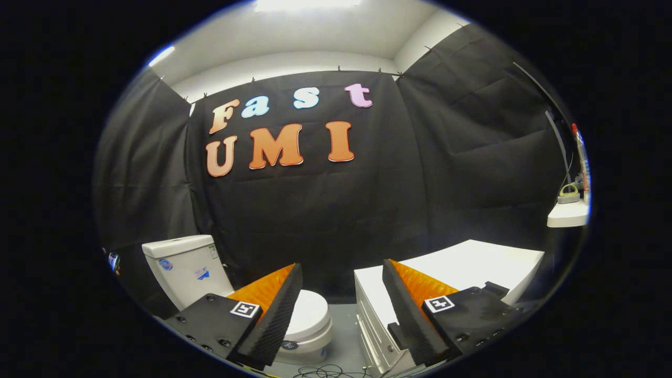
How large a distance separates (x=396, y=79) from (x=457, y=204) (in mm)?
1508

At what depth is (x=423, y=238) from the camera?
1.210m

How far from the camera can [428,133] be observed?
45.34 inches

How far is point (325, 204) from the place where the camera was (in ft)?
3.987

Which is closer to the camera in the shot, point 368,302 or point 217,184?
point 368,302

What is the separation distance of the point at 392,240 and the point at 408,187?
480 mm

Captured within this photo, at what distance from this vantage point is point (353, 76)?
1.237 metres

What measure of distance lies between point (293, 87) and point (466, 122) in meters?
1.468

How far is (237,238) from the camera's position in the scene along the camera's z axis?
120.8cm

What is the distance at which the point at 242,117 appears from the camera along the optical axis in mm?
1203

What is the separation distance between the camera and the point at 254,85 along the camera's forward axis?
1.197 meters

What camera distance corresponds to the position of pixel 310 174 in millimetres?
1216

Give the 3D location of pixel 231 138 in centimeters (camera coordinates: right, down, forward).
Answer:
(-97.5, -54.8, 119.8)

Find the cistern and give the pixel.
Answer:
(184, 268)

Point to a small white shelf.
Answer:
(567,215)

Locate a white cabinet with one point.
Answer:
[472,268]

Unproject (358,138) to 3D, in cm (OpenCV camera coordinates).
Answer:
(13.3, -46.5, 122.9)

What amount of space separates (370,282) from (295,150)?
1111 millimetres

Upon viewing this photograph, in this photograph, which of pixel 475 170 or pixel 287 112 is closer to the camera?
pixel 475 170
